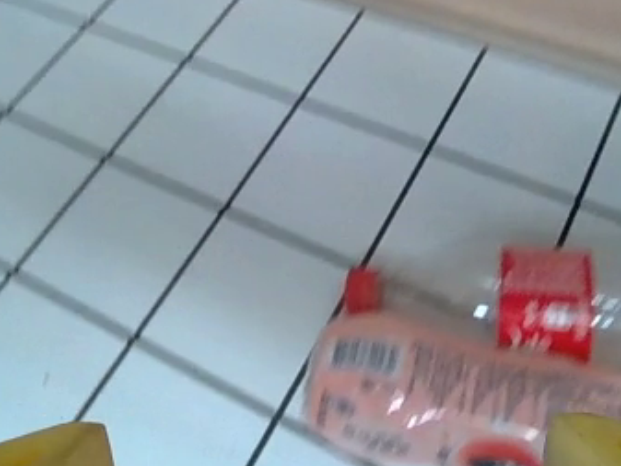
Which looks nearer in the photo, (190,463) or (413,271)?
(190,463)

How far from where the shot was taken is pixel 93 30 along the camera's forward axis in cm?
57.5

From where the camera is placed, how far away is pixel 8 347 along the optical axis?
1.447 feet

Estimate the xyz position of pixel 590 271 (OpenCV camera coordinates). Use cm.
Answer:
(13.9, 1.9, 36.1)

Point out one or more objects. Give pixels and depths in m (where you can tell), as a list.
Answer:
- clear red-label bottle (588, 301)
- pink bottle (478, 393): 0.337 m

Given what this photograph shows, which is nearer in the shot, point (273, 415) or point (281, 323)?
point (273, 415)

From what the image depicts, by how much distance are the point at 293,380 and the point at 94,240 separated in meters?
0.164

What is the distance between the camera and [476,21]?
53.9 cm

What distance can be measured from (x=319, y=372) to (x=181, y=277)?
0.460ft

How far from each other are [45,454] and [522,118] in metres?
0.450

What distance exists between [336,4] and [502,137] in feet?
0.580

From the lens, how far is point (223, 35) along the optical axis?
0.555m

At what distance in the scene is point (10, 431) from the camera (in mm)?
415

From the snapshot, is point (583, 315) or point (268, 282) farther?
point (268, 282)

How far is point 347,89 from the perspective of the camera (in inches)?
20.26

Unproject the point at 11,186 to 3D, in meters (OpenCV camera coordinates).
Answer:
(-0.207, -0.032, 0.503)

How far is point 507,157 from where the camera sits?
0.471 metres

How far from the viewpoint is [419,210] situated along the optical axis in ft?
1.504
